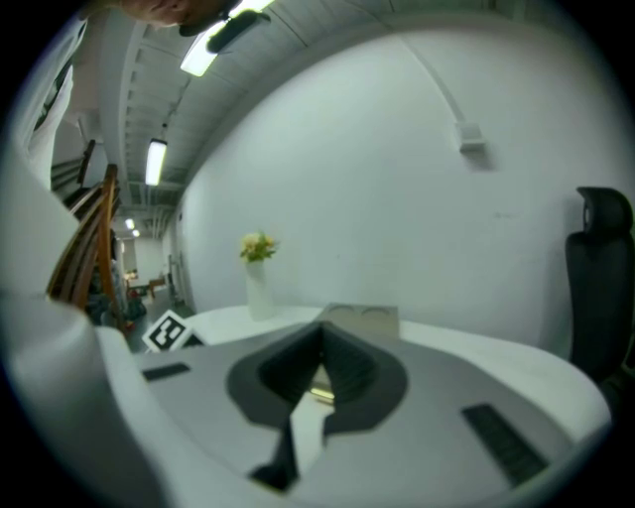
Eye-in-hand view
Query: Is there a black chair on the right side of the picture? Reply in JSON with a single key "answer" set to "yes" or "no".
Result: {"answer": "yes"}
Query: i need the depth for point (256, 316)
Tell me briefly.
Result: About 523 millimetres.
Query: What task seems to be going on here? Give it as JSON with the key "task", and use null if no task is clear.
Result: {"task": null}
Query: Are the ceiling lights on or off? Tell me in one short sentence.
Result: The ceiling lights are on.
